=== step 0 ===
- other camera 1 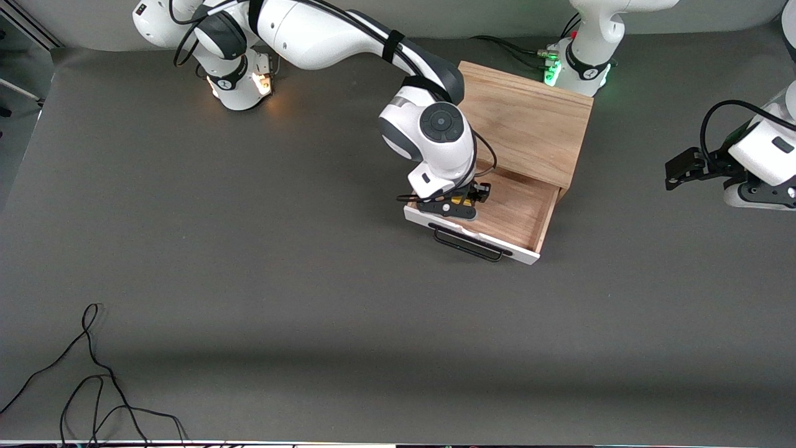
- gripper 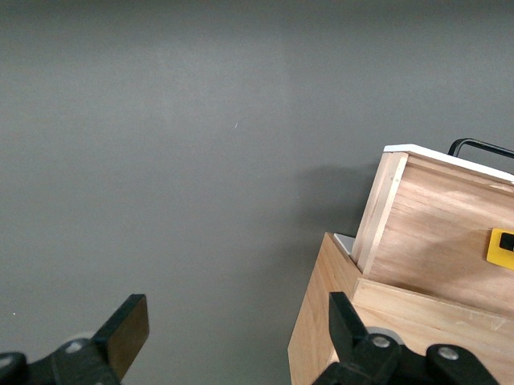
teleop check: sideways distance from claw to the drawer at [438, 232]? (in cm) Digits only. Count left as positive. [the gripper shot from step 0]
-27.4
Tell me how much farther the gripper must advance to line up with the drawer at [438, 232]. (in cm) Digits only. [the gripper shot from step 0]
29.4
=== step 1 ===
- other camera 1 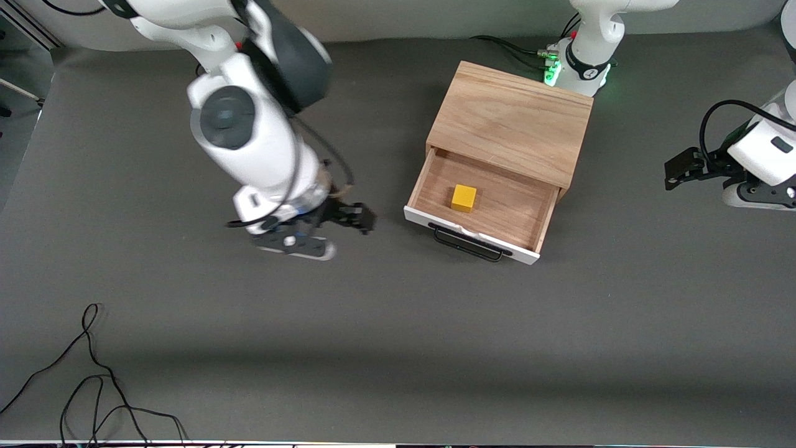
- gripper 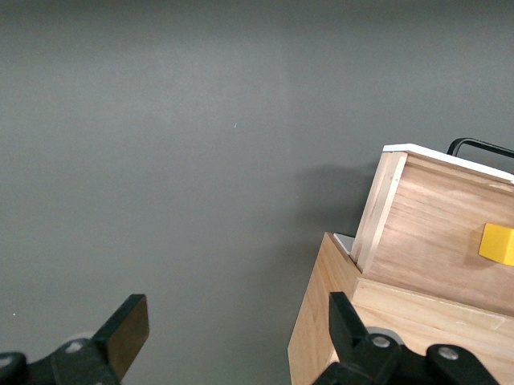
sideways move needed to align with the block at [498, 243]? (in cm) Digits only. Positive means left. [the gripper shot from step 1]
-34.7
